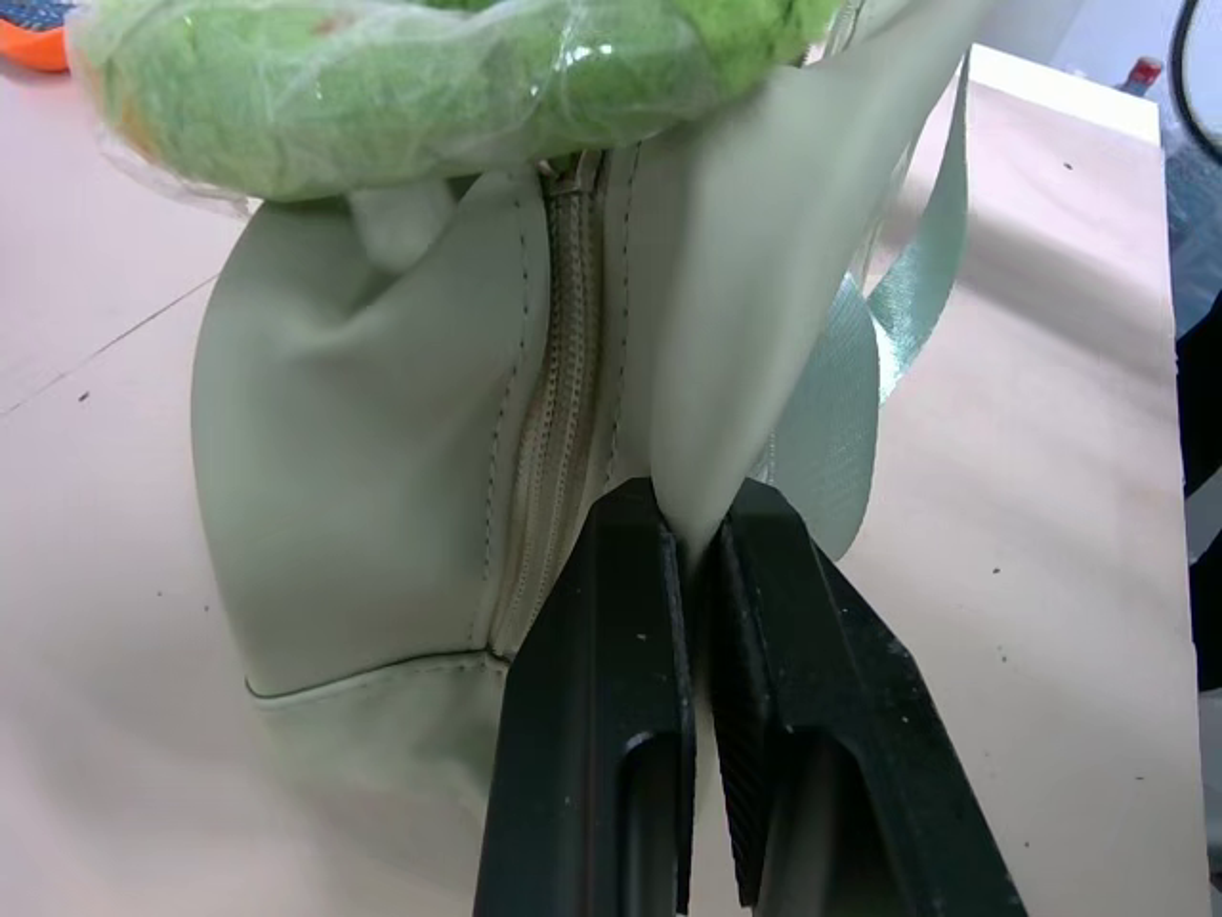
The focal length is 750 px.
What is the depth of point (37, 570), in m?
0.204
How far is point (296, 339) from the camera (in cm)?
9.6
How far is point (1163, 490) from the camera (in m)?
0.303
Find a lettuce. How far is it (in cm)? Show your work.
Location: (440, 77)
Opposite edges: (98, 100), (732, 100)
Apparent size = 732 - 98 = 634 px
Real size ≈ 6.3 cm
Depth = focal length × real size / apparent size = 750 × 6.3 / 634 = 7.5 cm
